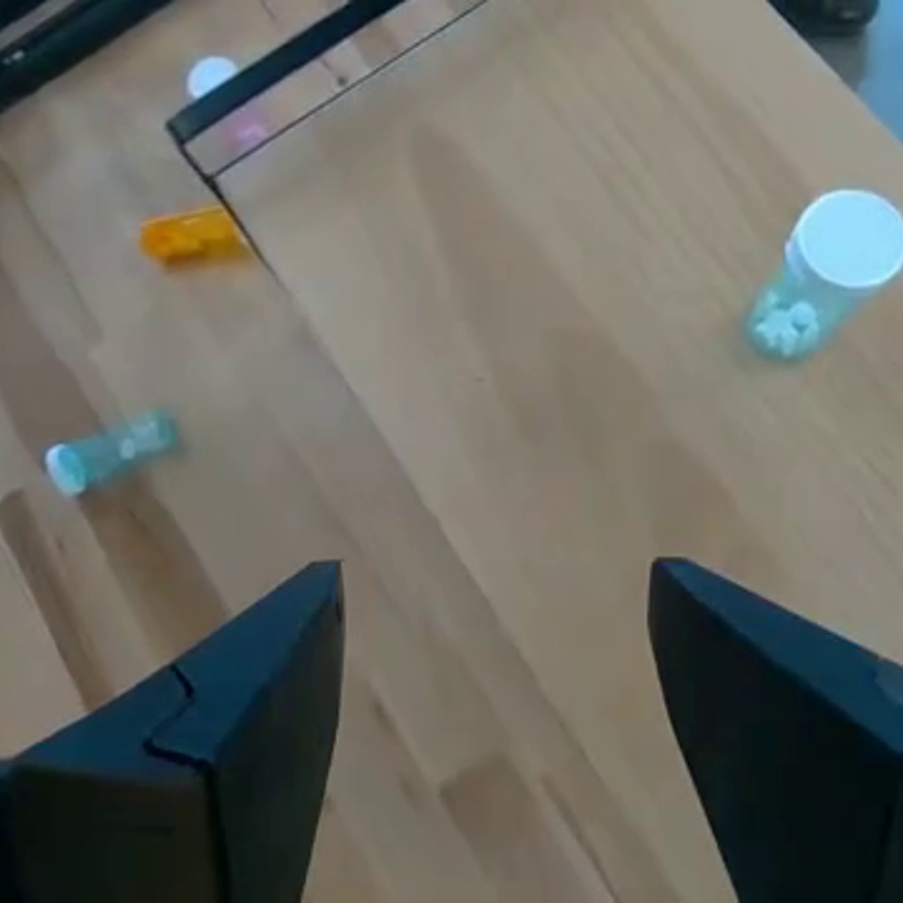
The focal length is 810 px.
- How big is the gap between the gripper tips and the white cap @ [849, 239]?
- Around 14.5 centimeters
